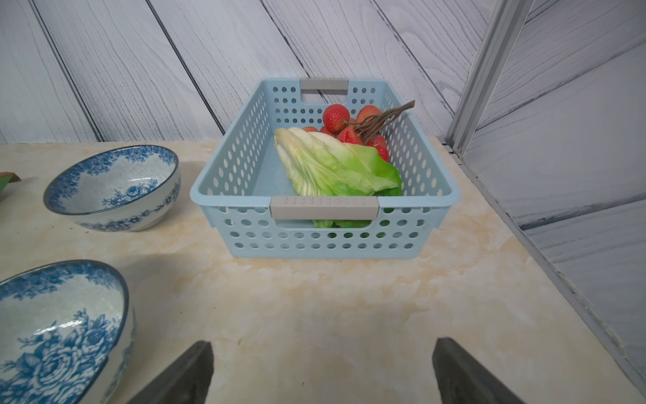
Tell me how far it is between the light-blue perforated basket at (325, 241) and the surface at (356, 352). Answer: approx. 3.3in
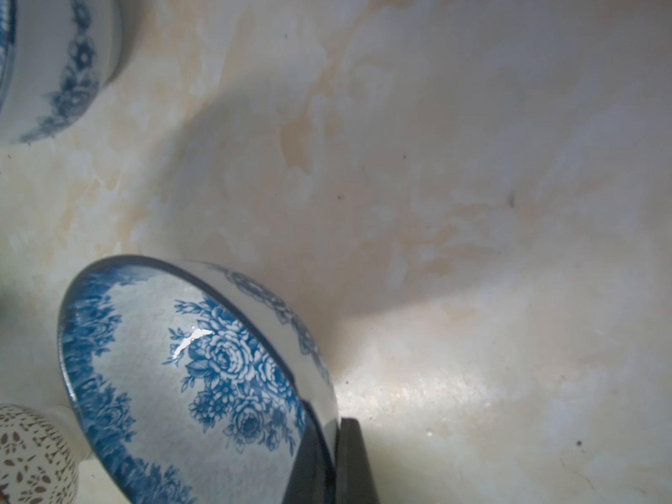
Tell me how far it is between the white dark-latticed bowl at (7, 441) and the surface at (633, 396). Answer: approx. 12.2in
